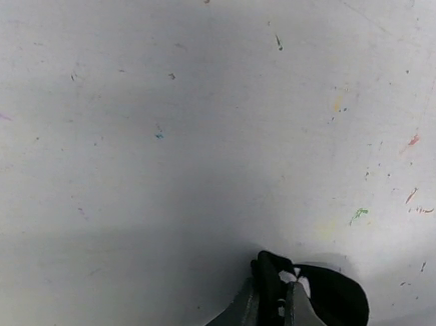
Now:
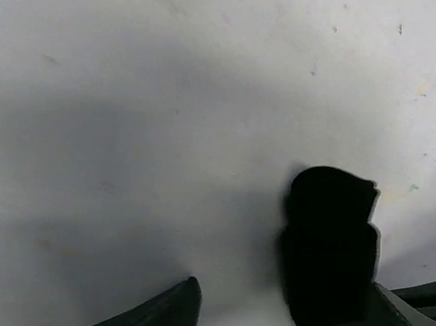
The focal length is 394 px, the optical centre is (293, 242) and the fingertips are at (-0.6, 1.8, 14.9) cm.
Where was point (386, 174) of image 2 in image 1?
[314, 210]
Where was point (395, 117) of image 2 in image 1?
[306, 147]
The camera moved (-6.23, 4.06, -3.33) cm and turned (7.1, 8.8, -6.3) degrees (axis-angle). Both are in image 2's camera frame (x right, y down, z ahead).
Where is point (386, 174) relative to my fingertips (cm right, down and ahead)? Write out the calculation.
Same point in image 1: (314, 210)
Lens distortion: small
Corrected for the turn = (314, 210) rotated by (-7.1, -8.8, 6.3) degrees = (254, 258)
Shift in x = 254 − 386 = -132 px
Pixels from centre = 254 − 293 = -39 px
Depth = (focal length × move right − pixels from centre × move ahead) / shift = (394 × (-6.23) − (-39) × (-3.33)) / (-132) = (-2454.62 − 129.87) / (-132) = -2584.49 / (-132) = 19.6 cm
Right of the camera = (x − centre x) × depth / focal length = (386 − 293) × 19.6 / 394 = 4.6 cm
Down from the camera = (y − centre y) × depth / focal length = (174 − 242) × 19.6 / 394 = -3.4 cm
Offset = (right, down, depth) − fingertips = (4.6, -3.4, 19.6) − (-0.6, 1.8, 14.9) = (5.2, -5.2, 4.7) cm
Would closing now pinch that exact spot? no
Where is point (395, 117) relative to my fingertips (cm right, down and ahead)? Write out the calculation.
Same point in image 1: (306, 147)
Lens distortion: small
Corrected for the turn = (306, 147) rotated by (-7.1, -8.8, 6.3) degrees = (253, 196)
Shift in x = 253 − 395 = -142 px
Pixels from centre = 253 − 293 = -40 px
Depth = (focal length × move right − pixels from centre × move ahead) / shift = (394 × (-6.23) − (-40) × (-3.33)) / (-142) = (-2454.62 − 133.2) / (-142) = -2587.82 / (-142) = 18.2 cm
Right of the camera = (x − centre x) × depth / focal length = (395 − 293) × 18.2 / 394 = 4.7 cm
Down from the camera = (y − centre y) × depth / focal length = (117 − 242) × 18.2 / 394 = -5.8 cm
Offset = (right, down, depth) − fingertips = (4.7, -5.8, 18.2) − (-0.6, 1.8, 14.9) = (5.3, -7.6, 3.3) cm
Would closing now pinch that exact spot? no
